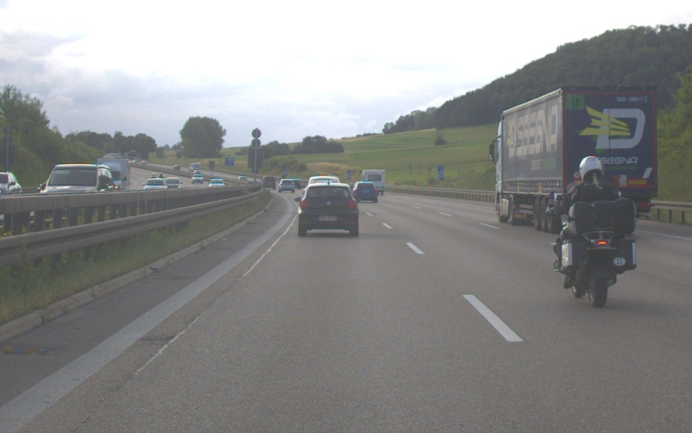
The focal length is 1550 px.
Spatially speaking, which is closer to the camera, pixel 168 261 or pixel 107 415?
pixel 107 415

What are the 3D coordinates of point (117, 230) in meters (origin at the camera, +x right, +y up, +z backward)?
(-3.51, -0.21, -23.84)

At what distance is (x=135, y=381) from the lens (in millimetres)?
11693

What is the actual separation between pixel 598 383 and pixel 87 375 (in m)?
3.91

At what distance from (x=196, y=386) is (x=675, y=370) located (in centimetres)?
387

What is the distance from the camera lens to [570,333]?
15.4 meters

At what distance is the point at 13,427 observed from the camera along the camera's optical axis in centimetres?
954

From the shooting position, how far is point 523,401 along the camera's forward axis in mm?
10772

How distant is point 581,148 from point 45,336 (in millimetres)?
26891

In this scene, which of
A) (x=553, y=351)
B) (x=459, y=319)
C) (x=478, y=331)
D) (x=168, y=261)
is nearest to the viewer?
(x=553, y=351)

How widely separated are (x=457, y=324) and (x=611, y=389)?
198 inches

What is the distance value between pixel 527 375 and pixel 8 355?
14.8ft

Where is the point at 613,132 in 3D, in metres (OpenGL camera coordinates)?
(7.00, 2.17, -40.38)

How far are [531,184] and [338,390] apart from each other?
40536 mm

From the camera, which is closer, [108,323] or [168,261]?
[108,323]

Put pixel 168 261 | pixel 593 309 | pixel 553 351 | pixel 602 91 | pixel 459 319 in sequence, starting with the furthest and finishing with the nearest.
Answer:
pixel 602 91
pixel 168 261
pixel 593 309
pixel 459 319
pixel 553 351

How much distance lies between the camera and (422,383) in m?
11.6

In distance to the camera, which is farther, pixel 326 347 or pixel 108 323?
pixel 108 323

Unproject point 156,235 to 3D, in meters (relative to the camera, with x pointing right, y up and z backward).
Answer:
(-3.43, -0.35, -27.99)

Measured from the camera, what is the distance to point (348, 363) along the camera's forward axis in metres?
12.9

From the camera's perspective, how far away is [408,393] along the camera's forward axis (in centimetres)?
1105

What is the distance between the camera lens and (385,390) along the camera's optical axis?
11.3 meters

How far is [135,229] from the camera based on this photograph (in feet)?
82.8
